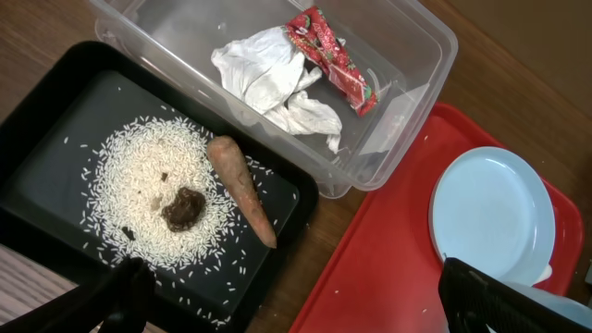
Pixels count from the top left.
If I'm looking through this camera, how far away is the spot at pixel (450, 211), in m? ~0.376 m.
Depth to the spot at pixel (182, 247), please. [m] ~0.301 m.
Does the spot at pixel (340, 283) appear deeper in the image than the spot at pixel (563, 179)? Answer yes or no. No.
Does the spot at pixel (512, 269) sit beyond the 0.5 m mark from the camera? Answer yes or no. No.
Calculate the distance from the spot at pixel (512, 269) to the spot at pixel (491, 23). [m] ~0.349 m.
